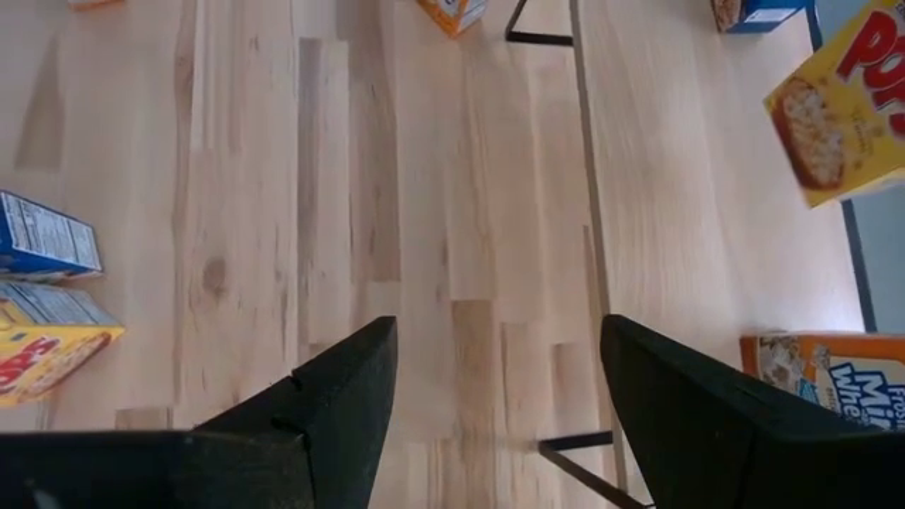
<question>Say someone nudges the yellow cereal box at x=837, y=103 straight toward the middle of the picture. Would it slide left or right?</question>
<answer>left</answer>
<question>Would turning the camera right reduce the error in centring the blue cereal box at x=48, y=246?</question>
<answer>no</answer>
